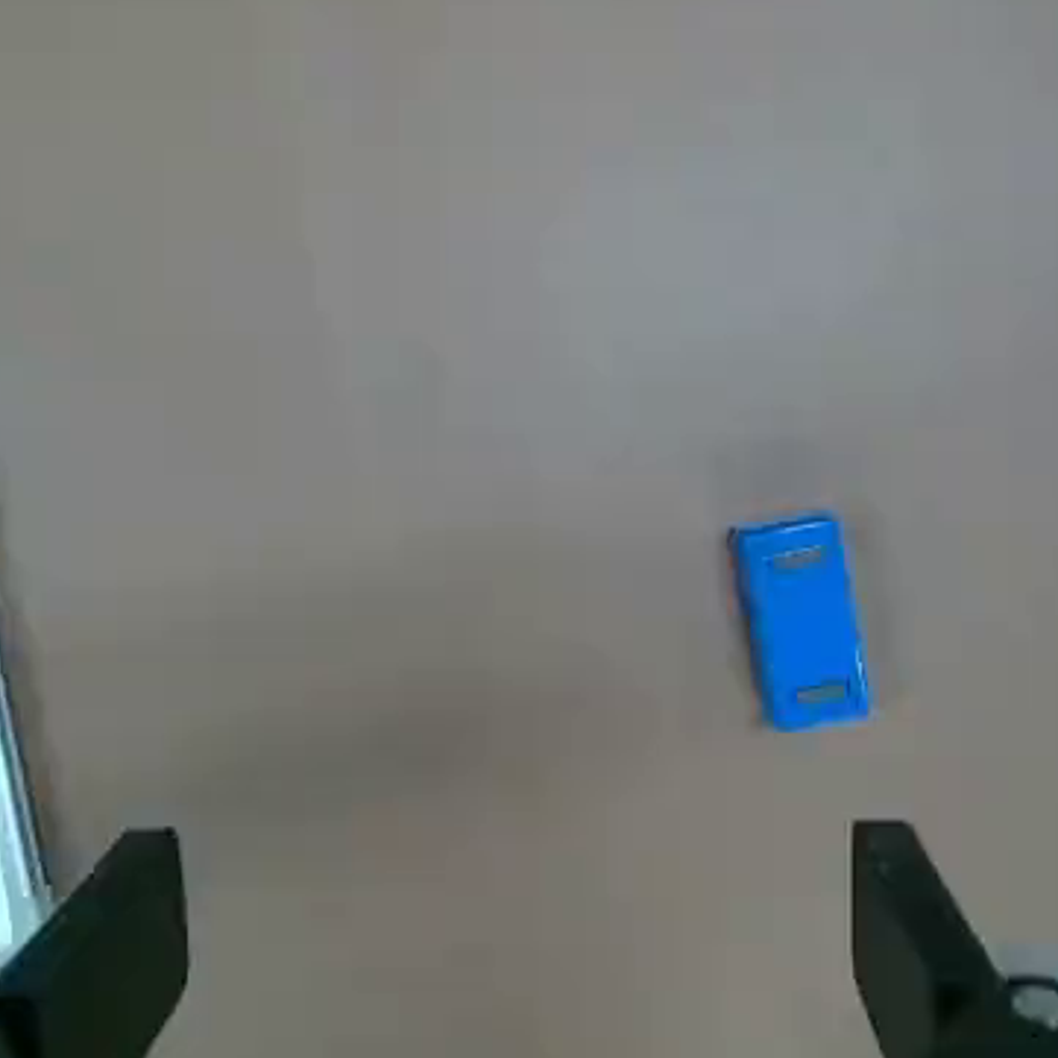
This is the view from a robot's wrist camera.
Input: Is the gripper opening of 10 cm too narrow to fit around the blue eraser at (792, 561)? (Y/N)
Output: N.
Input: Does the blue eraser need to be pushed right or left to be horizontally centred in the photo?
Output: Left.
